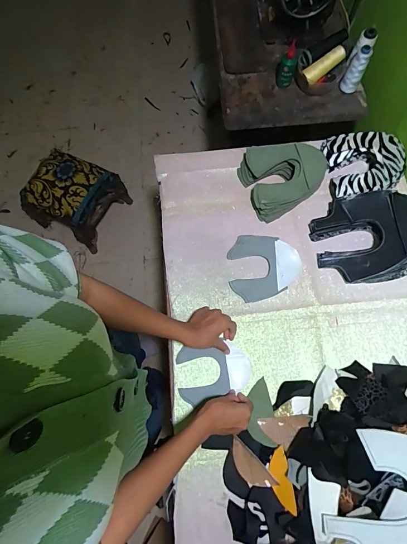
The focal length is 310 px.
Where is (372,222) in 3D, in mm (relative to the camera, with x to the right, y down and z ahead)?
(374, -111, 691)

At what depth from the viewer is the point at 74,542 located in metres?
0.241

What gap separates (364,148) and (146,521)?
4.921 ft

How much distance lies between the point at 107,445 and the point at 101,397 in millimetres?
43

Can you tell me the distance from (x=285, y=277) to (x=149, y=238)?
39.53 inches

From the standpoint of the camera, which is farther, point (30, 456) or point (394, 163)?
point (394, 163)

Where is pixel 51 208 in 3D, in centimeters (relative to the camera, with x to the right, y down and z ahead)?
(-62.3, -26.1, 127.2)

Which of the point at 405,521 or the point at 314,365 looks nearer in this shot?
the point at 405,521

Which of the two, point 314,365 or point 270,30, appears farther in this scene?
point 270,30

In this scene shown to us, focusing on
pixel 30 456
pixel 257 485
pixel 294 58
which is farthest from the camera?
pixel 294 58

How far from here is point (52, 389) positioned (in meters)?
0.243

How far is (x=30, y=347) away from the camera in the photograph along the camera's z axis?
23.6cm

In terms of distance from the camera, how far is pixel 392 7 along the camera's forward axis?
80.9 centimetres

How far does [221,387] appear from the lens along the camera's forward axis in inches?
25.44

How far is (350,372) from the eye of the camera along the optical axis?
64.6 cm

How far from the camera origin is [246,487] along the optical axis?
596 millimetres

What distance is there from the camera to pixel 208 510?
589 millimetres

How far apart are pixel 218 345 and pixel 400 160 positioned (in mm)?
593

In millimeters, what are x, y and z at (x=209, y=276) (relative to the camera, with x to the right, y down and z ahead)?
(14, 10, 724)

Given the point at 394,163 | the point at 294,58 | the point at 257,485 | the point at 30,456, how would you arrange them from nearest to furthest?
the point at 30,456 < the point at 257,485 < the point at 394,163 < the point at 294,58

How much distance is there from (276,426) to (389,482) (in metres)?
0.196

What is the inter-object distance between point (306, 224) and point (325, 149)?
0.638 ft

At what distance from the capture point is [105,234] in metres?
1.625
